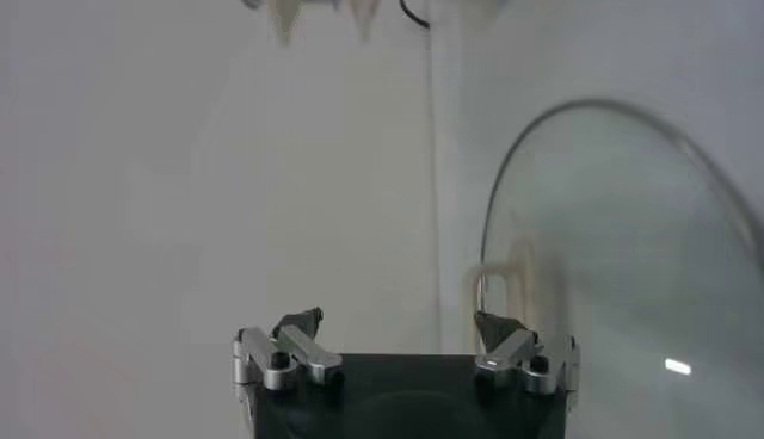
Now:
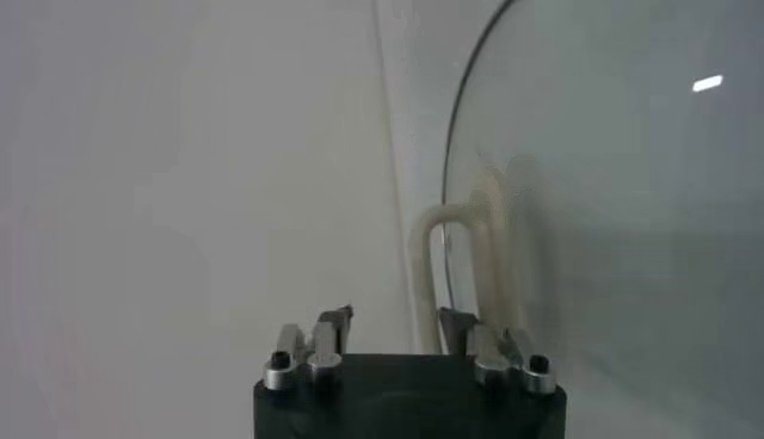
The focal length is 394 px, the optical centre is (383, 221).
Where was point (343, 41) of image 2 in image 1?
[400, 83]
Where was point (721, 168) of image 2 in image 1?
[674, 257]
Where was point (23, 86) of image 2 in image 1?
[138, 113]
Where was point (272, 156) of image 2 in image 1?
[333, 181]
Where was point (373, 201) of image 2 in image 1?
[417, 224]
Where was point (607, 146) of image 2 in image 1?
[609, 226]
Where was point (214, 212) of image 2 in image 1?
[281, 226]
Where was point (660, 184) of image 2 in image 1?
[641, 259]
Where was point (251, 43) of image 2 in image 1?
[321, 83]
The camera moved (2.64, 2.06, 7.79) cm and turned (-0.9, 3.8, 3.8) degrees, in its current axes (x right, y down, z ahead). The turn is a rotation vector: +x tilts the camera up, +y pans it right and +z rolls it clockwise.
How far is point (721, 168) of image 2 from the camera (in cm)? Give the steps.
Same point in image 1: (674, 257)
Lens distortion: small
Without the rotation = (674, 257) rotated by (0.9, -3.8, -3.8) degrees = (637, 232)
Disparity in x = 637 − 721 = -84 px
Pixels from centre = 637 − 383 = 254 px
Depth = (focal length × move right − pixels from centre × move ahead) / disparity = (394 × 2.64 − 254 × 7.79) / (-84) = (1040.16 − 1978.66) / (-84) = -938.5 / (-84) = 11.2 cm
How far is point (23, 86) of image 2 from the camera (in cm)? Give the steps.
Same point in image 1: (138, 113)
Lens distortion: small
Without the rotation = (138, 113) rotated by (0.9, -3.8, -3.8) degrees = (92, 119)
Disparity in x = 92 − 23 = 69 px
Pixels from centre = 92 − 383 = -291 px
Depth = (focal length × move right − pixels from centre × move ahead) / disparity = (394 × 2.64 − (-291) × 7.79) / 69 = (1040.16 − (-2266.89)) / 69 = 3307.05 / 69 = 47.9 cm
